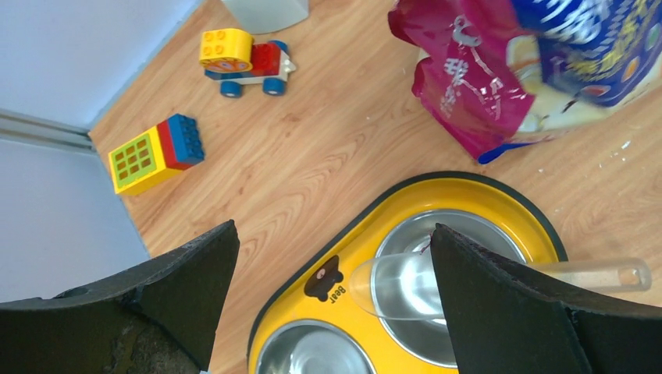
### please estimate depth for the yellow double-bowl feeder at [367, 234]
Answer in inches.
The depth at the yellow double-bowl feeder at [367, 234] is 13.3in.

### Which object lies further away from the lens, the toy car at [245, 58] or the spot at [535, 347]?
Between the spot at [535, 347] and the toy car at [245, 58], the one that lies farther from the camera is the toy car at [245, 58].

### How far away from the viewer does the spot at [85, 209] sit? Answer in inches.
From the lens, the spot at [85, 209] is about 19.5in away.

### Camera distance of the spot at [200, 149]? Answer in inches.
In this image, the depth of the spot at [200, 149] is roughly 18.0in.

### Range to the spot at [144, 165]? Answer in inches.
The depth of the spot at [144, 165] is 18.0in.

### The spot at [645, 200] is how far from the camera? Answer in inches.
In camera coordinates, the spot at [645, 200] has a depth of 11.4in.

